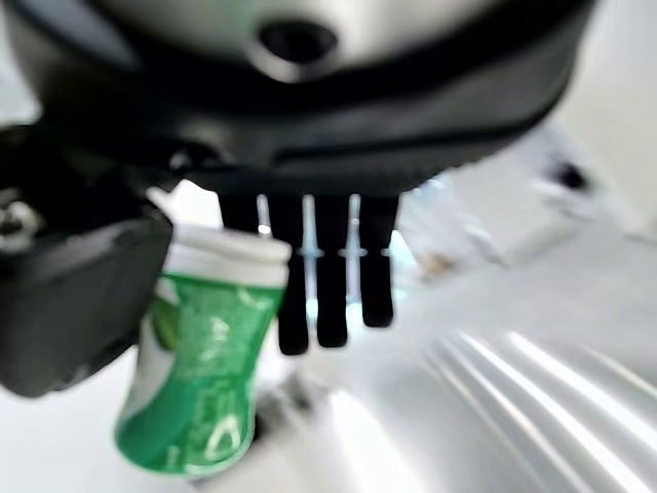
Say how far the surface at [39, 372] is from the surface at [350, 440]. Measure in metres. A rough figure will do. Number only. 0.24
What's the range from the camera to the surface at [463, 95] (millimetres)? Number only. 48
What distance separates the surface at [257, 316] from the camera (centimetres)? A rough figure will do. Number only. 8
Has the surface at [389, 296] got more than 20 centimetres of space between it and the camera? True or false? False
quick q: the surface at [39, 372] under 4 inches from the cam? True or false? True
